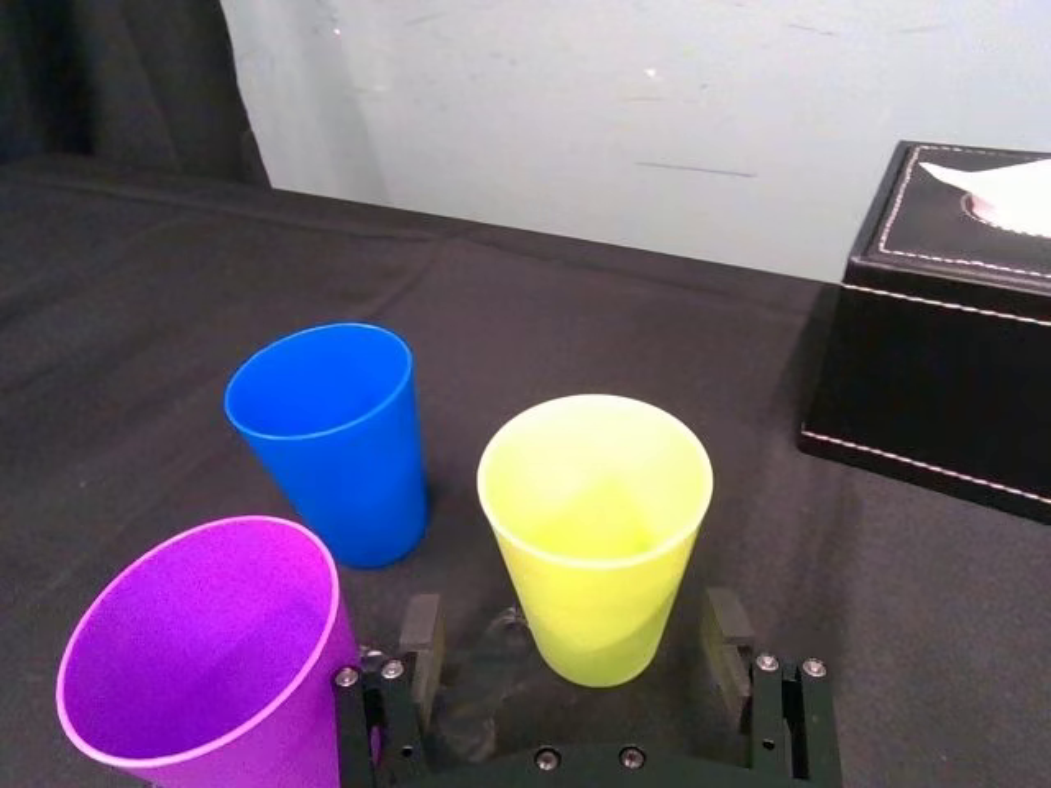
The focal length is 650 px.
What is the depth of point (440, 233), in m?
0.481
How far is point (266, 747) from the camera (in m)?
0.139
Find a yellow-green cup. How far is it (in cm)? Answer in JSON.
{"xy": [596, 534], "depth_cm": 22.5}
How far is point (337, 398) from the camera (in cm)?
26.1
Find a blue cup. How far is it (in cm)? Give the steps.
Pixel: (335, 437)
Edges: (257, 454), (419, 439)
Apparent span = √((419 − 257)² + (454 − 439)²) = 163 px
Real span ≈ 5.5 cm
Depth = focal length × real span / apparent span = 650 × 5.5 / 163 = 21.9 cm
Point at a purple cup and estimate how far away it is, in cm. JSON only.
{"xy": [206, 667], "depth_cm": 18.9}
